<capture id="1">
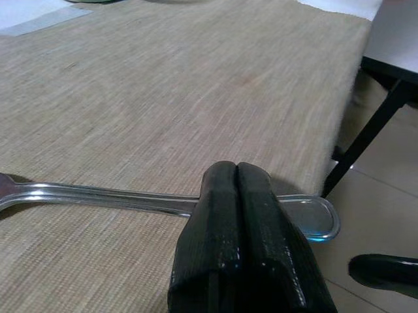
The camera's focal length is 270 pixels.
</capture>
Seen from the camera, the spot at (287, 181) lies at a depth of 122 mm.
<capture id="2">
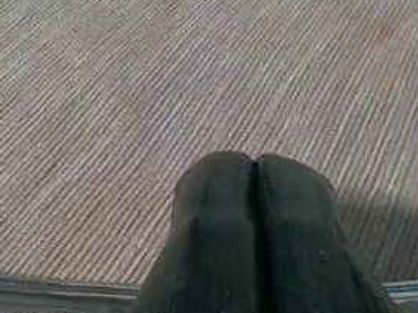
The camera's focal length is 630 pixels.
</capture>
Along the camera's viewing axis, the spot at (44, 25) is 176 mm out.
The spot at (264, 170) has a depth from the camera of 98 mm.
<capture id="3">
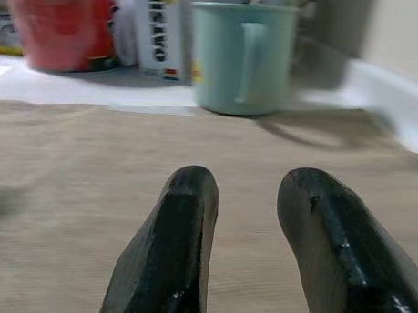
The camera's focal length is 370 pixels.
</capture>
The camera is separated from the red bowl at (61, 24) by 381 mm.
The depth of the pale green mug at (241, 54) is 272 mm.
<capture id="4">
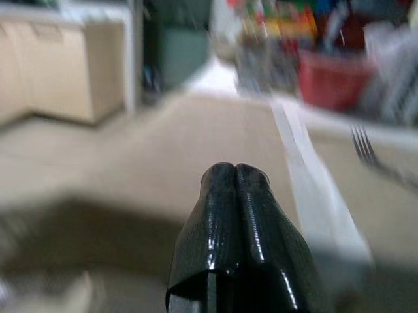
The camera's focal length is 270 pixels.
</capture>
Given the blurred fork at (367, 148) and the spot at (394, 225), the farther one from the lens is the blurred fork at (367, 148).
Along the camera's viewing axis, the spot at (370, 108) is 464 mm out.
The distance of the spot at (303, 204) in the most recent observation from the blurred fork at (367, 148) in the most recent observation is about 213 mm.
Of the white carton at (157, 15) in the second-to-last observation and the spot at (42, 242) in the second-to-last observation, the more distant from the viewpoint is the white carton at (157, 15) in the second-to-last observation.
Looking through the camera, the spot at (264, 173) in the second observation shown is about 97 mm away.
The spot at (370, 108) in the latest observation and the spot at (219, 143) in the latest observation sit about 307 mm from each other.
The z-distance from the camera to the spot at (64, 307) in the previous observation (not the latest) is 119 mm.
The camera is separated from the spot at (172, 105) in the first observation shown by 152 mm.
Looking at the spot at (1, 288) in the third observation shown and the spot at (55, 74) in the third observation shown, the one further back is the spot at (55, 74) in the third observation shown.
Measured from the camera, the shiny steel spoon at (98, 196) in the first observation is 107 mm away.
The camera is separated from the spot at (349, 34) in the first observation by 241 mm.
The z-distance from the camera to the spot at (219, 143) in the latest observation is 339 mm.
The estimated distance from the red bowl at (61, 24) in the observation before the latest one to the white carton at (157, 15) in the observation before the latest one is 104 mm.
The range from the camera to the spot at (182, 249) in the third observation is 63 mm.
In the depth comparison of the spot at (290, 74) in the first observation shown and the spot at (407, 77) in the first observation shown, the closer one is the spot at (290, 74) in the first observation shown.
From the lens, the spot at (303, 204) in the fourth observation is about 245 mm away.
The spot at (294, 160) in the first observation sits 132 mm from the camera.
